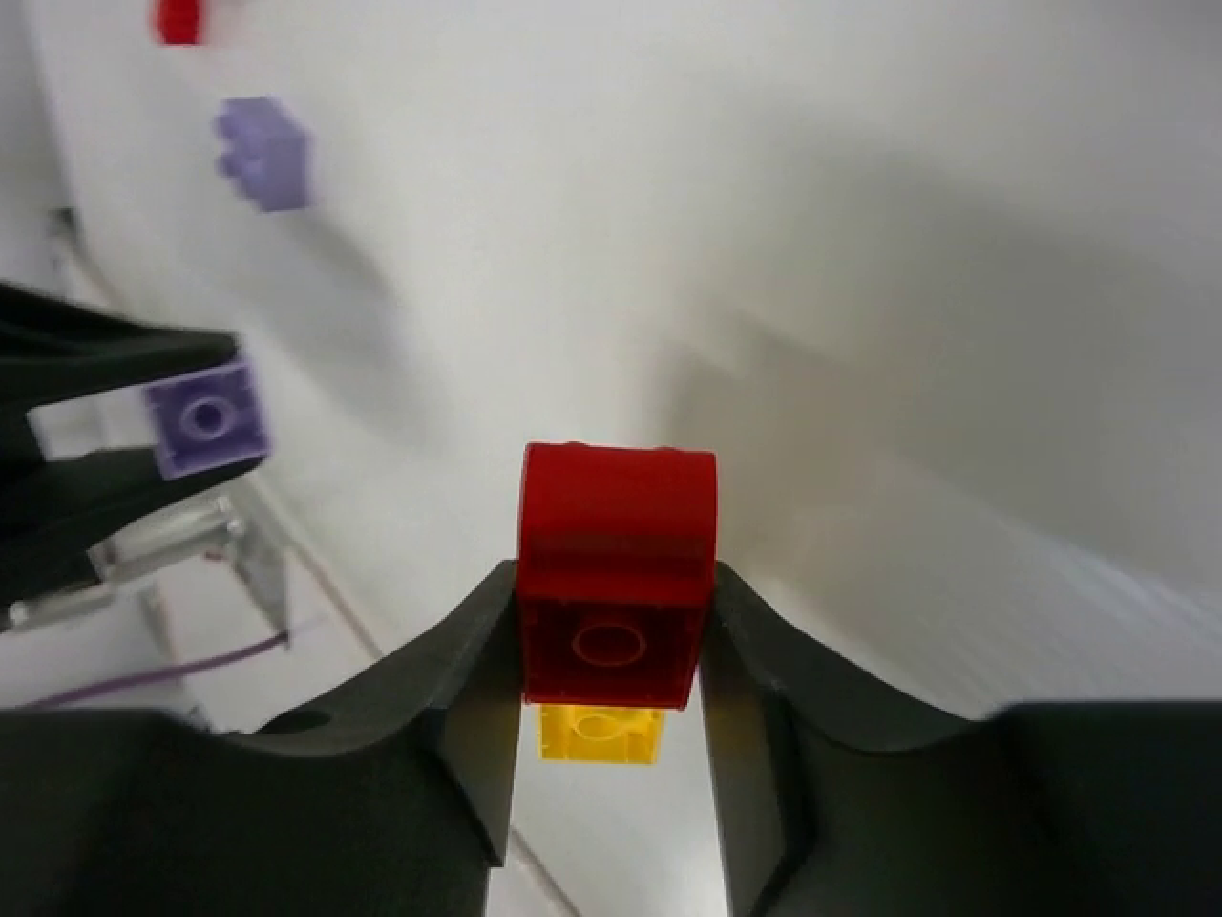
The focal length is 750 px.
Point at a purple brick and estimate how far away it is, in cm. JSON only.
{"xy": [205, 411], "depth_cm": 23.2}
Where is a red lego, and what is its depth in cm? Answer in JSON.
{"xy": [617, 535], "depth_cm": 11.9}
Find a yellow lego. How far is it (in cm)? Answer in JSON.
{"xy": [575, 734], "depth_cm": 16.5}
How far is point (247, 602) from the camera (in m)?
0.606
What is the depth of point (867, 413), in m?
0.163
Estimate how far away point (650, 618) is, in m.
0.125
